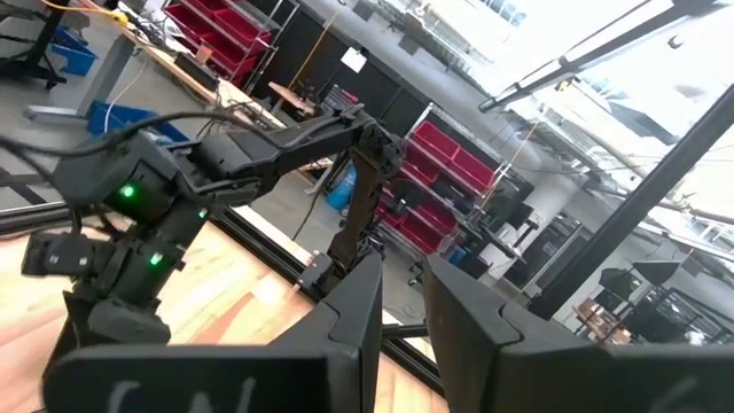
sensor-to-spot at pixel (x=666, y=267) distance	4.27 m.
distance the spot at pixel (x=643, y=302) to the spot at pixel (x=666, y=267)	0.47 m.
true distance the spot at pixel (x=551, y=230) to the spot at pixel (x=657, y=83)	1.80 m.
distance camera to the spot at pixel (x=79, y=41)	2.89 m.
